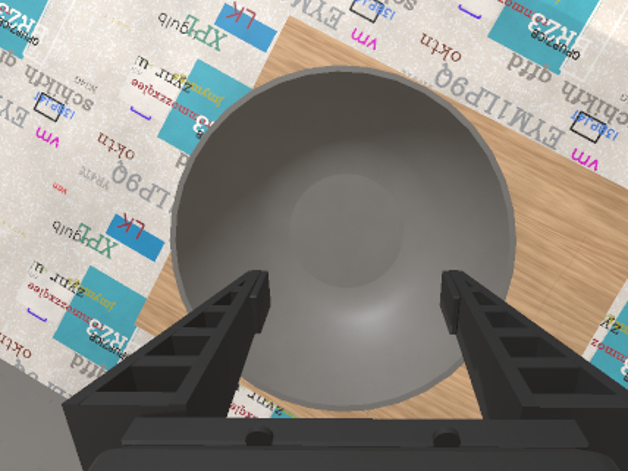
How far away from the viewer does the surface at (413, 354) sit? Answer in a sentence.
=> In camera coordinates, the surface at (413, 354) has a depth of 8.4 inches.
Depth reading at the bowl located at (344, 231)? Answer in a sentence.
=> Along the camera's viewing axis, the bowl located at (344, 231) is 9.6 inches out.
What distance separates the surface at (597, 107) from the camera? Answer in a sentence.
=> From the viewpoint of this photo, the surface at (597, 107) is 8.5 inches away.
